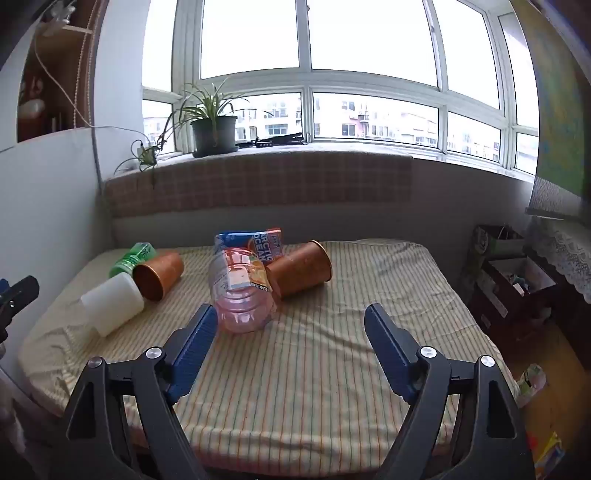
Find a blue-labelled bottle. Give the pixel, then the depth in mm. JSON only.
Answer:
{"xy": [251, 240], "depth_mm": 390}

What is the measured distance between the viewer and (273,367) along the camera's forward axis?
227 millimetres

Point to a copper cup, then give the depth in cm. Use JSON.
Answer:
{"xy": [159, 275], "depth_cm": 30.4}

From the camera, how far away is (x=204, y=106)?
1.812 ft

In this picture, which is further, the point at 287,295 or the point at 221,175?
the point at 221,175

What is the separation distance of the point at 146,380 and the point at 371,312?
0.333ft

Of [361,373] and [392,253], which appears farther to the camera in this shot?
[392,253]

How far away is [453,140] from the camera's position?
109.3 cm

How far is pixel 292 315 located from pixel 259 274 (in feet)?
0.247

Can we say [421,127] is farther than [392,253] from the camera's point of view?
Yes

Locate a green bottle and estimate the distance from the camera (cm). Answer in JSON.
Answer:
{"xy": [133, 256], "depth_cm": 35.3}

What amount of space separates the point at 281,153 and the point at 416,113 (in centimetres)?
113.8

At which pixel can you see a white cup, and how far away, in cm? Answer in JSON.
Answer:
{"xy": [110, 304], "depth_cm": 24.0}

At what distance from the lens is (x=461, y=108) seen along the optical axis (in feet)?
3.141

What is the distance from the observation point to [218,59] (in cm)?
92.7

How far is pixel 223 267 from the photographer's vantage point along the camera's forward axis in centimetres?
27.3

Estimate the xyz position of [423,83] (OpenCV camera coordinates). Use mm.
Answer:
(820, -1005, 961)

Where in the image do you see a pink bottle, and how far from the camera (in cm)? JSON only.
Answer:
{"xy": [242, 291], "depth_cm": 24.2}

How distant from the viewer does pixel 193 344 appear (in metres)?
0.082

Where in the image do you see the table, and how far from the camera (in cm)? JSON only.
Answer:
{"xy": [332, 369], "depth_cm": 22.0}

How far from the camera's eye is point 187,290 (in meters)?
0.354

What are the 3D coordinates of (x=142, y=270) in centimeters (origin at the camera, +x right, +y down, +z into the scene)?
(-24.3, 4.0, 31.5)

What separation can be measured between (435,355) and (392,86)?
4.661 feet
